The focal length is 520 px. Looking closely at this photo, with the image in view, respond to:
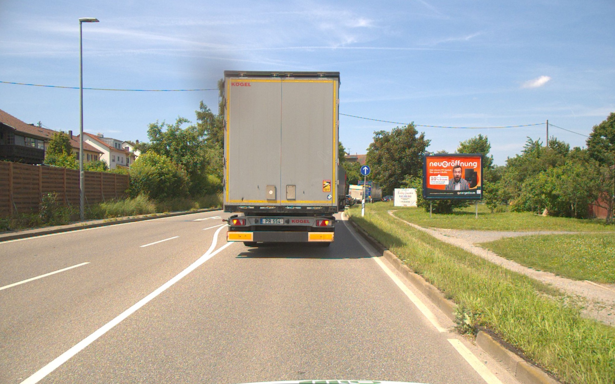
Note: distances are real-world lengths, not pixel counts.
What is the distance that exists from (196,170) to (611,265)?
29356mm

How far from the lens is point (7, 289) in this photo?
25.7 feet

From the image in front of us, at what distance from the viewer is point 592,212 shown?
36.2m

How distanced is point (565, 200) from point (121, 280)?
31.9 m

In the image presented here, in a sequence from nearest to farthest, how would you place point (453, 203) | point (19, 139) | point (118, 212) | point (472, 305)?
point (472, 305) < point (118, 212) < point (453, 203) < point (19, 139)

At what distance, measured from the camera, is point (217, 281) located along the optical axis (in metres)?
8.57

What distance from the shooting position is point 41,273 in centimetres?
916

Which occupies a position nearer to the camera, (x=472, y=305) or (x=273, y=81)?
(x=472, y=305)

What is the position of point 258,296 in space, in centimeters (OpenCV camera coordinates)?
(-77, 147, 742)

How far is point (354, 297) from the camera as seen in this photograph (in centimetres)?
739

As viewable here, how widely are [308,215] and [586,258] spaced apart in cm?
758

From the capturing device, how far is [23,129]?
48.8 m

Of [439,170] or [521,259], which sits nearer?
[521,259]

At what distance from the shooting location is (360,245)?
47.3ft

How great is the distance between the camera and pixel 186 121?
128 feet

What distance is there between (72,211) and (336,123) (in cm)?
1412

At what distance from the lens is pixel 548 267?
13175 mm

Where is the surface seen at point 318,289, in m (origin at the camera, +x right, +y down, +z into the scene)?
(0.09, 1.46, 7.90)

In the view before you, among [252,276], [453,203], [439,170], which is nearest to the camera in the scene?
[252,276]

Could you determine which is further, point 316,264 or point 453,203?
point 453,203

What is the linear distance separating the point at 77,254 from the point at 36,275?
2.70 metres

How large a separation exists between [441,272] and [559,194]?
26.1 metres

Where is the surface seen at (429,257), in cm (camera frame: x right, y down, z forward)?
(229, 128, 1013)
